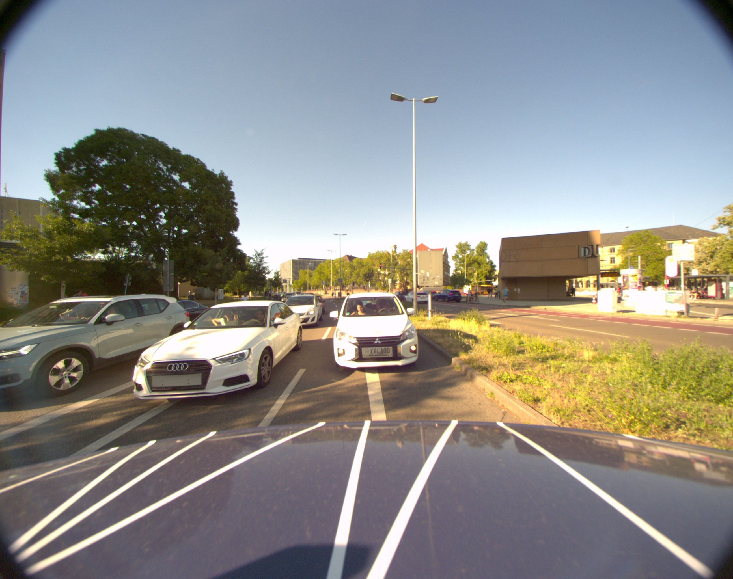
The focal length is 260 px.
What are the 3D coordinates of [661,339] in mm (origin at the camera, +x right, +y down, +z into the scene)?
(9152, 1482, 8012)

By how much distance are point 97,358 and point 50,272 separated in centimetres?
815

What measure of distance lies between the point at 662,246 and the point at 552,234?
8684cm

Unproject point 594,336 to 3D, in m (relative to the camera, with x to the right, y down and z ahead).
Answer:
(7.87, 1.51, 8.97)

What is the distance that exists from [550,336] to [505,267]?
78.9 feet

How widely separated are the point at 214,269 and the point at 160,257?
1378cm

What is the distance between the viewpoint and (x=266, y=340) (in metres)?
4.62

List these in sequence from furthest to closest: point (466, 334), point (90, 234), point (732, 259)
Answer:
point (732, 259) > point (90, 234) > point (466, 334)

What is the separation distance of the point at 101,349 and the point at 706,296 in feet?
165

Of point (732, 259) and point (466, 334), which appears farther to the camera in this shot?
point (732, 259)

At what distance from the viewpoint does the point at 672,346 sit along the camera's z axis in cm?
725

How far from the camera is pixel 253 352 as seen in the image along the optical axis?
4.03 metres

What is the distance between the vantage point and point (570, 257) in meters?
27.8

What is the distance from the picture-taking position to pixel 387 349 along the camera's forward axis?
14.7 ft

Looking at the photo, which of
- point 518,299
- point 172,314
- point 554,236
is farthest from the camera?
point 518,299

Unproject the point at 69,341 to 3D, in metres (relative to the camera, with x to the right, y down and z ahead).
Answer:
(-5.09, 0.83, 4.39)

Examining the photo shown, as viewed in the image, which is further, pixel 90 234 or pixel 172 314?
pixel 90 234

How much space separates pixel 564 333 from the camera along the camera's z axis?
9444 mm

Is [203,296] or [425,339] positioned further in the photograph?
[203,296]

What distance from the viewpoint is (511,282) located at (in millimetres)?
33520

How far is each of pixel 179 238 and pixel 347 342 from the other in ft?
102

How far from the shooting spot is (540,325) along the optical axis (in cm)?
1150

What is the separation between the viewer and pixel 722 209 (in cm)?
5044
